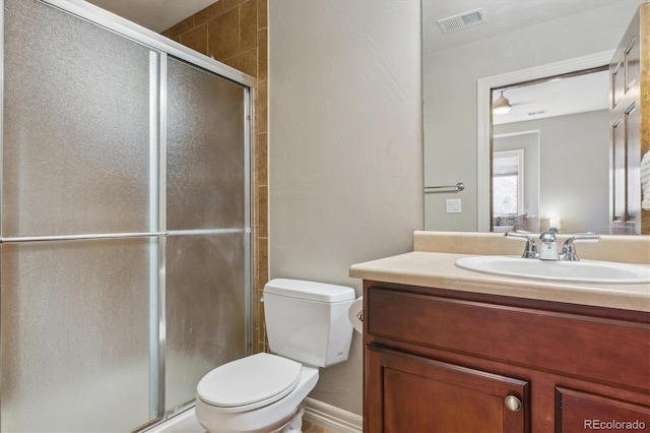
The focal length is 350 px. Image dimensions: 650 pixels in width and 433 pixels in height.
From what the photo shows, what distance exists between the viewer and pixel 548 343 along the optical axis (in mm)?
735

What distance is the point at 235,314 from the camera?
6.44 ft

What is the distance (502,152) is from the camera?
1.35 meters

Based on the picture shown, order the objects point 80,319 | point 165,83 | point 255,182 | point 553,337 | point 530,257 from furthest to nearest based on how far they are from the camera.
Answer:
point 255,182 → point 165,83 → point 80,319 → point 530,257 → point 553,337

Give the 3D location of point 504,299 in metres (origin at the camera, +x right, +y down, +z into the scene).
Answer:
(0.41, 0.19, 0.79)

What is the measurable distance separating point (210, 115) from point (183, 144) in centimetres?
25

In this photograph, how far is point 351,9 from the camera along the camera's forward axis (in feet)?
5.40

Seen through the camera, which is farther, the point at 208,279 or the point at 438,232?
the point at 208,279

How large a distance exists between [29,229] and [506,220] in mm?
1731

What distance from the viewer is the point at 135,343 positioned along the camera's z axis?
4.98ft

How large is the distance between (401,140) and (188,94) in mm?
1078

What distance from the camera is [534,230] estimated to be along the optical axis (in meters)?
1.29

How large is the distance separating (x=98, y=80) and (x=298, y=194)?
0.99 metres

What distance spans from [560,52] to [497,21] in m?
0.27

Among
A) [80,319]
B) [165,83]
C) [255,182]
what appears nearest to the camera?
[80,319]

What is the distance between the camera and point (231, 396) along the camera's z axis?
1240mm

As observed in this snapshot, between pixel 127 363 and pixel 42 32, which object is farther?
pixel 127 363

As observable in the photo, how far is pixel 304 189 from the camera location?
1822mm

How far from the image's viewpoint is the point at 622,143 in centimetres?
116

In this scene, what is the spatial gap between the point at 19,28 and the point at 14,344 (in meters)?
1.06

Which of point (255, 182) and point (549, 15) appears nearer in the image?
point (549, 15)

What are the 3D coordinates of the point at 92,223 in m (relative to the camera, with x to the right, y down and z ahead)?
(-0.91, 0.03, 1.36)

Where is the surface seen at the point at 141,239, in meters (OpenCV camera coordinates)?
(-0.81, 0.10, 1.54)
